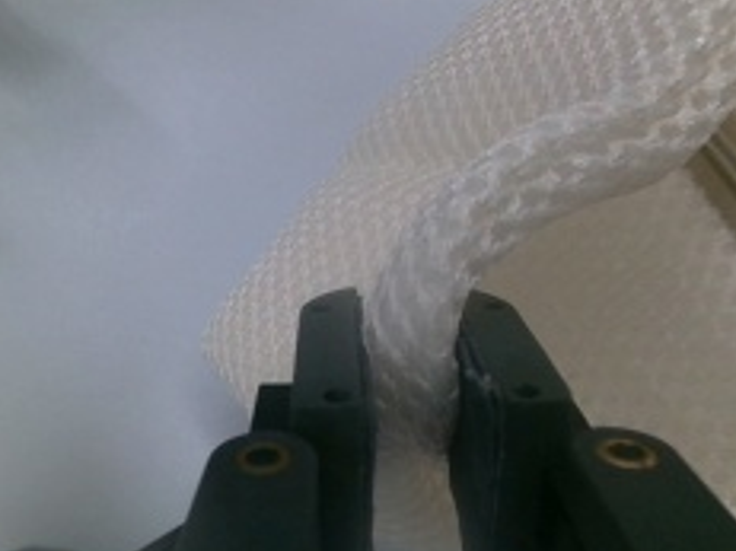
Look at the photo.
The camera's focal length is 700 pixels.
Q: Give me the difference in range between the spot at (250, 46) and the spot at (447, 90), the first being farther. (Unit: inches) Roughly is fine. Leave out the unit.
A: 3
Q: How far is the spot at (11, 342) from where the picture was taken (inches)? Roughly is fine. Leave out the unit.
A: 8
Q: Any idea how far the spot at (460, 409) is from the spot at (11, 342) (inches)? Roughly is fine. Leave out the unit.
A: 6
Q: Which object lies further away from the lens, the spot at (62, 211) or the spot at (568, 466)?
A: spot at (62, 211)
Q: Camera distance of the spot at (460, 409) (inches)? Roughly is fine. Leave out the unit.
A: 4
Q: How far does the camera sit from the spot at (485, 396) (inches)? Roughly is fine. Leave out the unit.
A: 3
